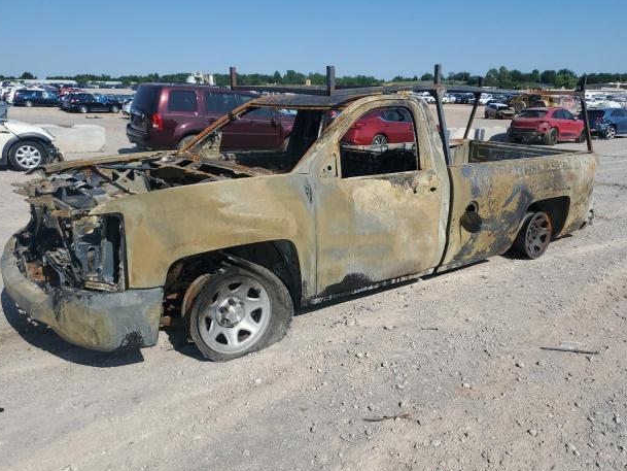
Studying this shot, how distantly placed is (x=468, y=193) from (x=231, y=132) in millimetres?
2337

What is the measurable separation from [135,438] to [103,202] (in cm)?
144

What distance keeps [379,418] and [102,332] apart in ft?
5.67

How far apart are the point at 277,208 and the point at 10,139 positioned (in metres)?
9.55

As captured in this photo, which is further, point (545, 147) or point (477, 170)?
point (545, 147)

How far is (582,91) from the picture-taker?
5.72 m

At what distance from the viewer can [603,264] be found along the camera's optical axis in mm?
5772

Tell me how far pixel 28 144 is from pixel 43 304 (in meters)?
9.13

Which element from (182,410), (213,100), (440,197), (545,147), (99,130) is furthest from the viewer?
(99,130)

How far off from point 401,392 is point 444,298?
166cm

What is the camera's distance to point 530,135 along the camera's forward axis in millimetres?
19222

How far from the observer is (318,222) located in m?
3.77

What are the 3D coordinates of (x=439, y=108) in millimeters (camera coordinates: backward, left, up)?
(-4617, -1111, 1120)

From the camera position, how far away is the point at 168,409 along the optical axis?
316cm

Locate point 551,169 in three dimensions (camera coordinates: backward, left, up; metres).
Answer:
(-5.50, -2.51, 0.70)

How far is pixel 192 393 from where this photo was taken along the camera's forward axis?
3.33 meters

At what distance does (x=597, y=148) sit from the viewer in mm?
18716

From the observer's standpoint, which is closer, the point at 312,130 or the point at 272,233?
the point at 272,233

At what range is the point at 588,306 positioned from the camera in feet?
15.4

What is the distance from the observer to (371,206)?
4.03 metres

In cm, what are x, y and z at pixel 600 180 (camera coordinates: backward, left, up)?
(-1120, -617, 117)

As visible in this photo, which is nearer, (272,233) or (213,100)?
(272,233)

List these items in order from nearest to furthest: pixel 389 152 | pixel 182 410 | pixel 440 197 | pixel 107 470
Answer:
pixel 107 470
pixel 182 410
pixel 440 197
pixel 389 152
